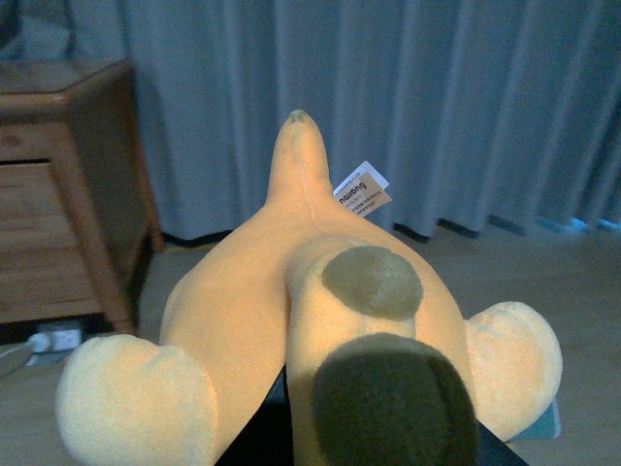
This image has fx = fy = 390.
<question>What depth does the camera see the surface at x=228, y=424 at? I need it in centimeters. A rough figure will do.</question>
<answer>roughly 11 centimeters</answer>
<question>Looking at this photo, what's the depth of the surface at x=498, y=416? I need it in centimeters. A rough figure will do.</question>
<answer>roughly 13 centimeters</answer>
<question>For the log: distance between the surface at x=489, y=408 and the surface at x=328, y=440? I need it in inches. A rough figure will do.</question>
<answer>roughly 4 inches</answer>
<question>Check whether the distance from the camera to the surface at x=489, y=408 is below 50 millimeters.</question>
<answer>no</answer>
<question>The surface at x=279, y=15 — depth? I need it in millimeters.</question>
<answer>roughly 776 millimeters</answer>
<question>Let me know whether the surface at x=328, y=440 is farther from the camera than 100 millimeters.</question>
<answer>no</answer>
